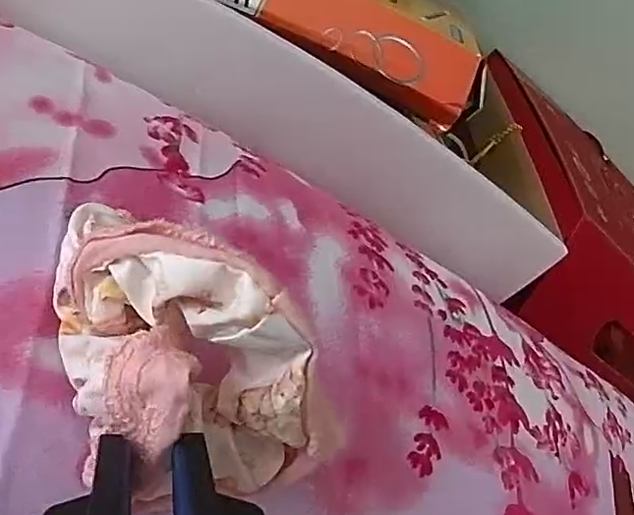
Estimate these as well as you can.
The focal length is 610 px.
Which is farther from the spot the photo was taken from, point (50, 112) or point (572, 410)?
It's point (572, 410).
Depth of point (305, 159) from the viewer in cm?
Roughly 28.5 cm.
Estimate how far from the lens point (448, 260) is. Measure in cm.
33.1 cm from the camera.
